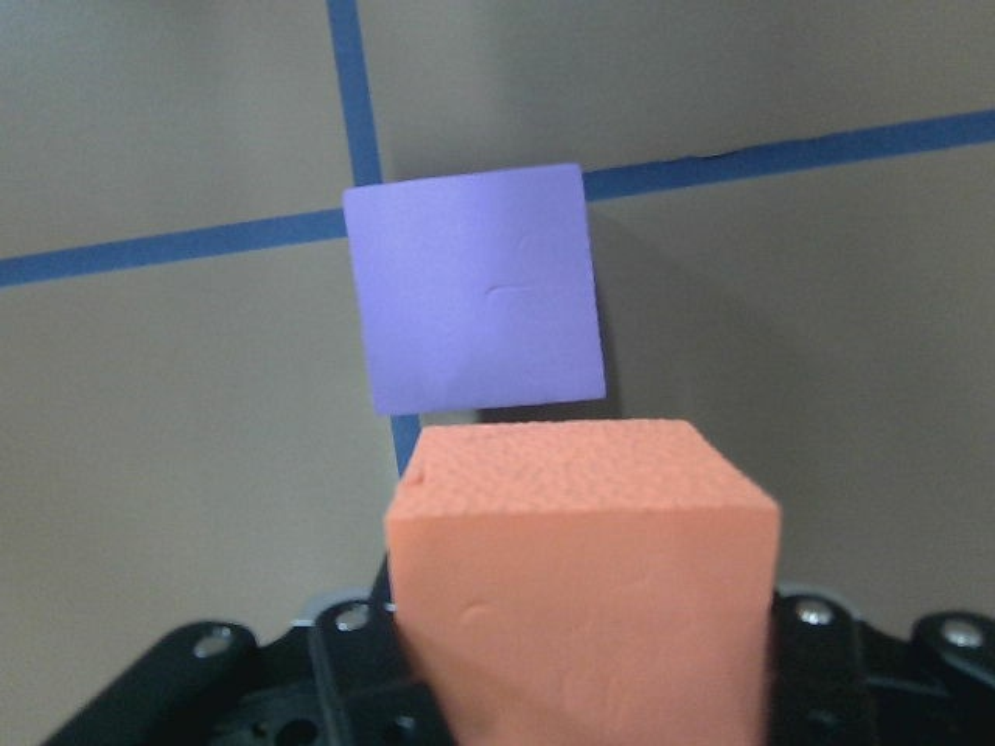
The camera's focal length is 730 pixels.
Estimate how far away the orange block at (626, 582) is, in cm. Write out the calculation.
Actual size ≈ 5.5 cm
Opposite edges: (392, 582), (771, 582)
Size in pixels = 771 − 392 = 379 px
Depth = focal length × actual size / size in pixels = 730 × 5.5 / 379 = 10.6 cm
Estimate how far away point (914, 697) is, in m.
0.10
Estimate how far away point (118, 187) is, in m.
0.25
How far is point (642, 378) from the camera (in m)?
0.24
